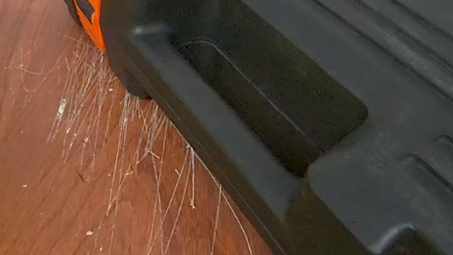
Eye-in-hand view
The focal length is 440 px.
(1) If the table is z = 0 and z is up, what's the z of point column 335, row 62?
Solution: 7.4 centimetres.
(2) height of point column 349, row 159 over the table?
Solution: 7.6 centimetres.
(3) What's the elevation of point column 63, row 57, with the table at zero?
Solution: 0.0 centimetres.
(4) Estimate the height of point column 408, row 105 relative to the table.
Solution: 7.8 centimetres.
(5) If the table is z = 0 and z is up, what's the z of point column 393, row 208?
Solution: 7.7 centimetres.
